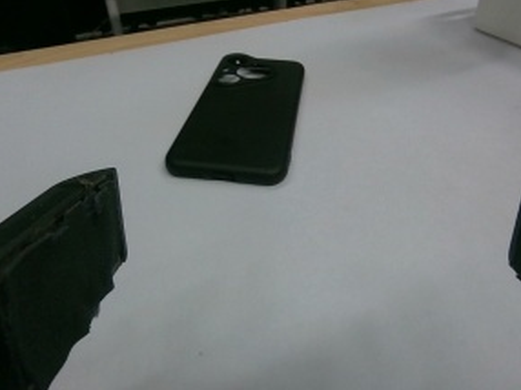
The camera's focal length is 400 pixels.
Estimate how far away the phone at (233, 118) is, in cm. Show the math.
True size ≈ 7.6 cm
Edges: (191, 112), (293, 127)
Size in pixels = √((293 - 191)² + (127 - 112)²) = 103 px
Depth = focal length × true size / size in pixels = 400 × 7.6 / 103 = 29.5 cm
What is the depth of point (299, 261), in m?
0.200
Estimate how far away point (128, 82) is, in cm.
34.3
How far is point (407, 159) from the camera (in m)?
0.267
